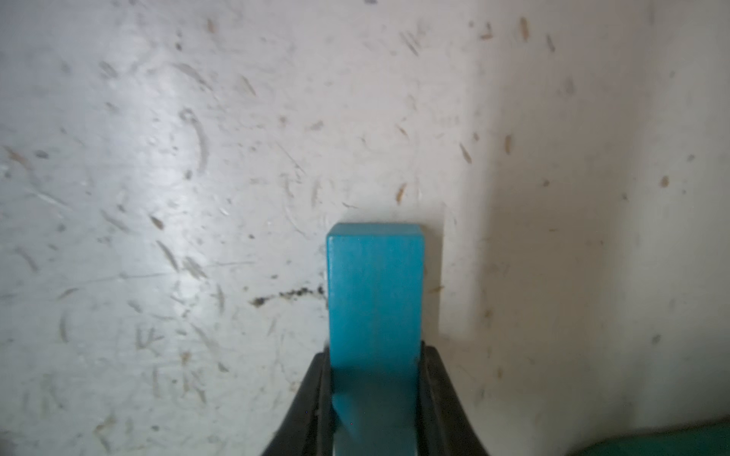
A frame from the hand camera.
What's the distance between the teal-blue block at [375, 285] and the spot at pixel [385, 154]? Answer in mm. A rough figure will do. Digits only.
38
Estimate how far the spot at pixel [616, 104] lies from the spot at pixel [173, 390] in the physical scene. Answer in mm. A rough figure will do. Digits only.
180
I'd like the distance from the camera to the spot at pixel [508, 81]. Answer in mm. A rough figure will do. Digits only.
80
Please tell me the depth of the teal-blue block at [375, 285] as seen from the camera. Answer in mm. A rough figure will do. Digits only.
75
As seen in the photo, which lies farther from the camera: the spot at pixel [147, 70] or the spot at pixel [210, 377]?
spot at pixel [210, 377]
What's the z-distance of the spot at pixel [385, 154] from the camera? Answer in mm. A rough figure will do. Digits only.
81
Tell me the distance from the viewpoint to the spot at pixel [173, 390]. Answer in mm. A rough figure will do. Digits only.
92
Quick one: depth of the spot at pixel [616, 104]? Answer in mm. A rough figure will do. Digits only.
86
